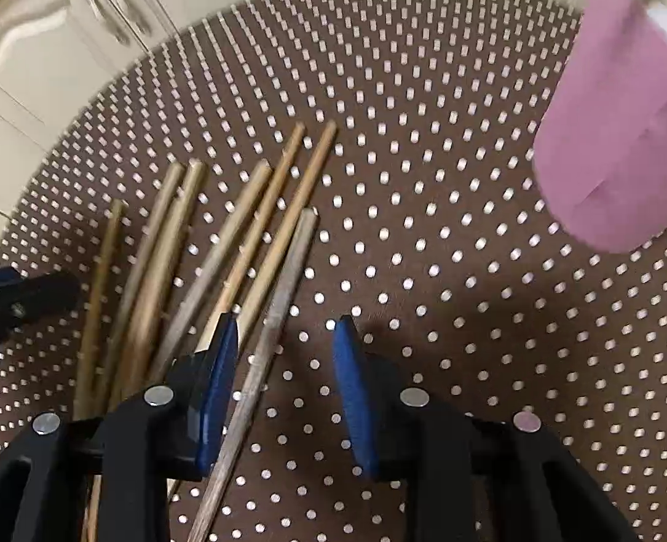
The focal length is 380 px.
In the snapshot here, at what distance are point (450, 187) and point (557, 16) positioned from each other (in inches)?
6.47

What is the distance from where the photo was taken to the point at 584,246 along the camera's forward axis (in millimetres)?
143

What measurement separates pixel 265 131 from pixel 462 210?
0.104m

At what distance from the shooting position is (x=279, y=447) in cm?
14.1

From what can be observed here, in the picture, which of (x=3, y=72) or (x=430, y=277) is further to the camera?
(x=3, y=72)

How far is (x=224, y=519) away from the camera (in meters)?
0.134

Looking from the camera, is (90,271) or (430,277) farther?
(90,271)

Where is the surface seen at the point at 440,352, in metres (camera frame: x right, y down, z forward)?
(0.042, 0.032, 0.142)

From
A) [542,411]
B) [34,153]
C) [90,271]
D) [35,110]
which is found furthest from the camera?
[34,153]

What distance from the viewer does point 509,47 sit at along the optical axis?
0.175 metres

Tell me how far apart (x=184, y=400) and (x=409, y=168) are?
13.5cm

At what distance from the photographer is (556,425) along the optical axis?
12.6 cm

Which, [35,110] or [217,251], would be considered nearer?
[217,251]

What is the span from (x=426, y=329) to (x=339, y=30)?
0.576 ft

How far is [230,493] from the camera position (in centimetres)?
13.7

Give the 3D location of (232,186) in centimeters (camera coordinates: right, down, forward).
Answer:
(-4.9, -4.1, 17.6)

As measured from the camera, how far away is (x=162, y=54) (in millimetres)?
213

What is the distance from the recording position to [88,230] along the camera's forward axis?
184 mm

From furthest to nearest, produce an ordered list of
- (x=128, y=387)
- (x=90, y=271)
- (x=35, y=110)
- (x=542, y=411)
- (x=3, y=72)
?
(x=35, y=110), (x=3, y=72), (x=90, y=271), (x=128, y=387), (x=542, y=411)

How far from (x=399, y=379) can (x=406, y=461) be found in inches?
1.03

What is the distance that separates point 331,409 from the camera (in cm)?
14.3

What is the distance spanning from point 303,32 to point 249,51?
0.036 meters

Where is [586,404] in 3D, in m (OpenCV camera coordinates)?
(0.107, 0.058, 0.126)
